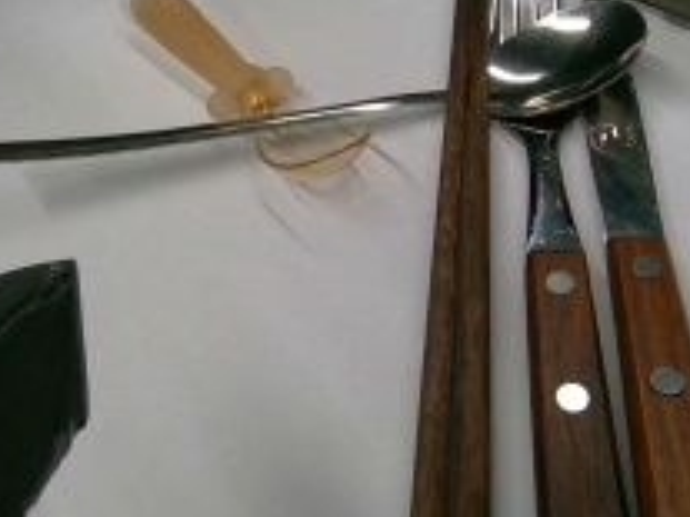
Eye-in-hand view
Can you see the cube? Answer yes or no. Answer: no
